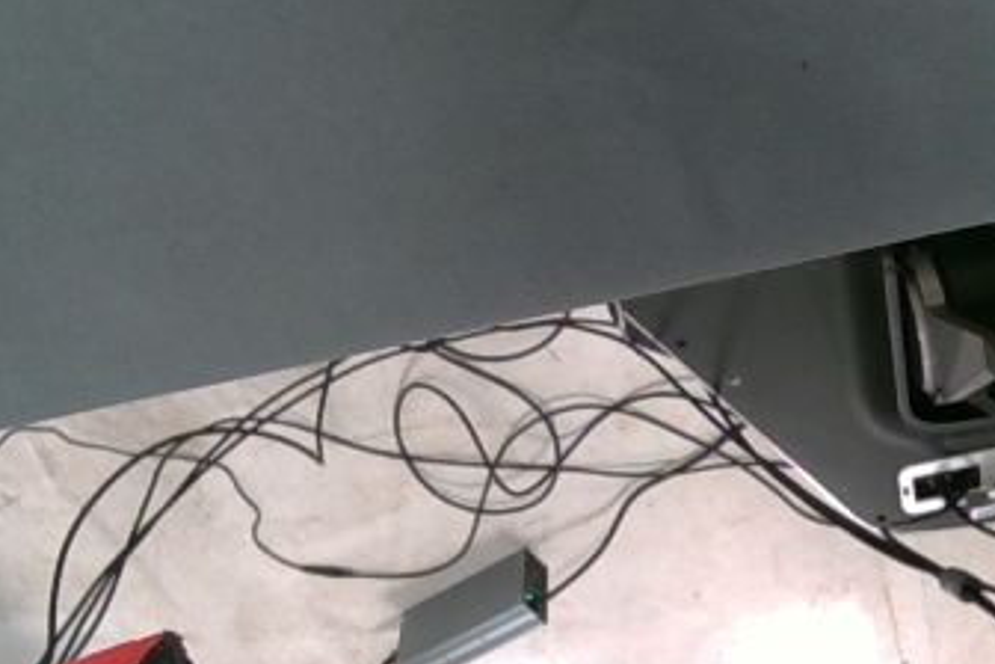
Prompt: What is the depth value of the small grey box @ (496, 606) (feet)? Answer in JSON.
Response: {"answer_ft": 4.3}

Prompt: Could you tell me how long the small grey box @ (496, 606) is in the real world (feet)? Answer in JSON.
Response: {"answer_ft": 0.7}

